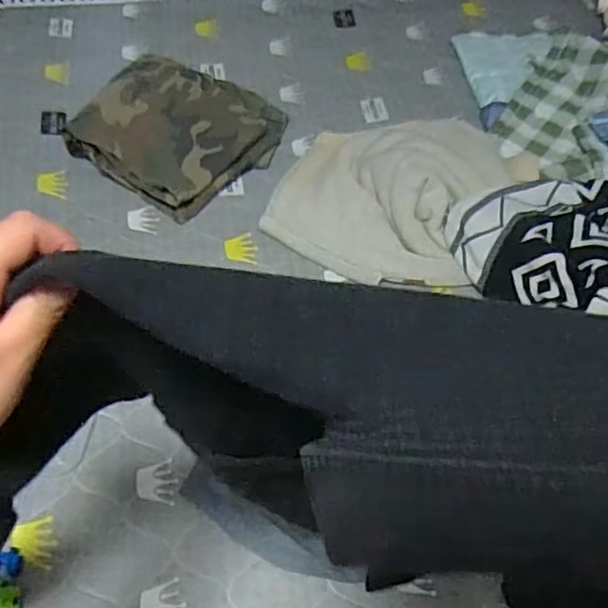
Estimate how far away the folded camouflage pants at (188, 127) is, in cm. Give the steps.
Edges: (117, 73), (265, 167)
True size ≈ 32.8 cm
Apparent size = √((265 − 117)² + (167 − 73)²) = 175 px
Focal length ≈ 640 px
Depth = focal length × true size / apparent size = 640 × 32.8 / 175 = 120.0 cm
